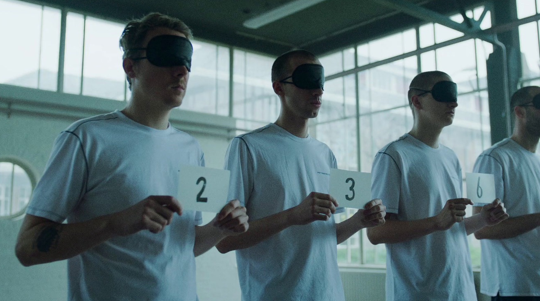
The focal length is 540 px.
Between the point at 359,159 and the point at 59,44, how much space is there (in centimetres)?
546

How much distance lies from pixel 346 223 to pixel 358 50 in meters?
7.94

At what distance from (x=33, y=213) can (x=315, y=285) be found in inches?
43.9

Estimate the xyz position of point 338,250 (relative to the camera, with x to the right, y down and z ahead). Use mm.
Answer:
(1274, 1865, 10124)

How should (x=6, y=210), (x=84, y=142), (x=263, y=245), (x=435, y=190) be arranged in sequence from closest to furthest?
(x=84, y=142), (x=263, y=245), (x=435, y=190), (x=6, y=210)

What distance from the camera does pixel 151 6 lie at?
9.08 meters

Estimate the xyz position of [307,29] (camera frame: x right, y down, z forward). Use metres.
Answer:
(0.71, -2.28, 10.15)

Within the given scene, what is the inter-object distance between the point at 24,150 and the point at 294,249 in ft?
22.1

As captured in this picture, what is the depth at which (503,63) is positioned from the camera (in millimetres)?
7381

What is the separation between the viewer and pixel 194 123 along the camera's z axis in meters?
9.60

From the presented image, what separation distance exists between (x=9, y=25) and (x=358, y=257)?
6.83m

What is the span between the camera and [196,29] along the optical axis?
9.89m

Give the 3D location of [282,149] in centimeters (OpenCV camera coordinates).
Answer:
(5, 0, 235)

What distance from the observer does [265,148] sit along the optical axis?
2.34 metres

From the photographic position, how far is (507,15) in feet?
24.8

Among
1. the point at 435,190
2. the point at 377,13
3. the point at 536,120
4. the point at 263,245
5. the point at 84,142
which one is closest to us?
the point at 84,142

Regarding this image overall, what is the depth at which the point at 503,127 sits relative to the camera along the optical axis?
734cm

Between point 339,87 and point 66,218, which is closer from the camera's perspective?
point 66,218

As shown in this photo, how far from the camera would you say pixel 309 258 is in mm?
2209

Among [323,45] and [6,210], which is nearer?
[6,210]

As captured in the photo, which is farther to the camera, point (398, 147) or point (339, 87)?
point (339, 87)

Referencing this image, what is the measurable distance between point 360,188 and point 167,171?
2.85ft

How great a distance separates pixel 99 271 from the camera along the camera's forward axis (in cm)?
162
